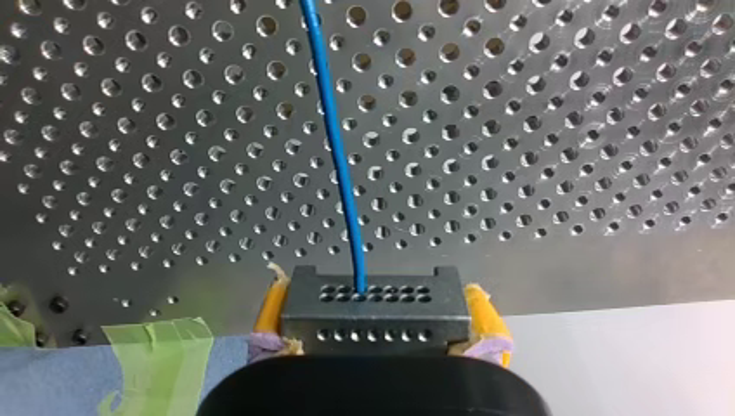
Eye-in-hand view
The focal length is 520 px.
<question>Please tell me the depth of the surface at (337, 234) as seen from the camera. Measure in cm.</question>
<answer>That's 30 cm.</answer>
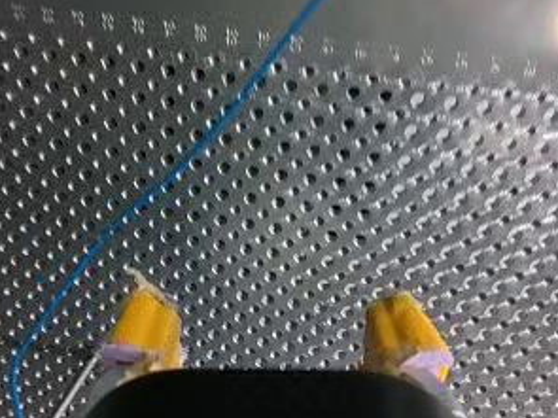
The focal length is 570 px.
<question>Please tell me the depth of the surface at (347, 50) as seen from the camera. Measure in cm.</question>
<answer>That's 35 cm.</answer>
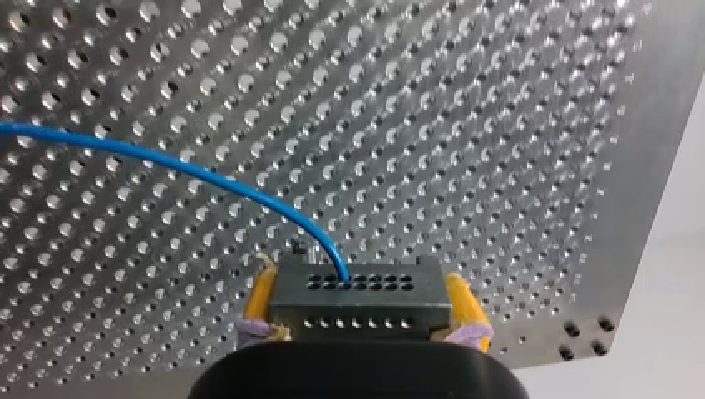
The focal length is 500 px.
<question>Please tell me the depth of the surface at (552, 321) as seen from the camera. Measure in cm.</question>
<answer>That's 41 cm.</answer>
